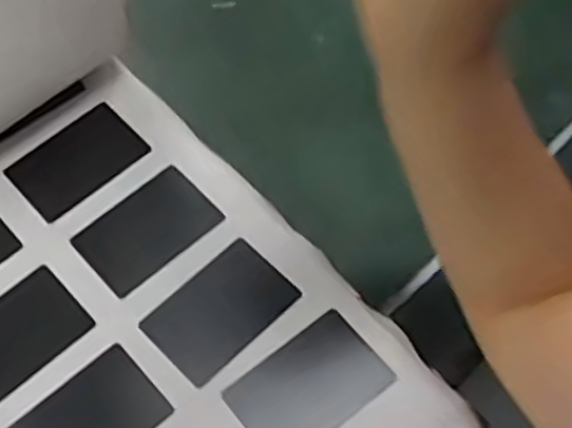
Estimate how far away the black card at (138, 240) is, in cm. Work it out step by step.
Edges: (95, 270), (199, 190)
Physical size ≈ 8.2 cm
Size in the image = √((199 − 95)² + (270 − 190)²) = 131 px
Focal length ≈ 760 px
Distance = focal length × physical size / size in the image = 760 × 8.2 / 131 = 47.6 cm
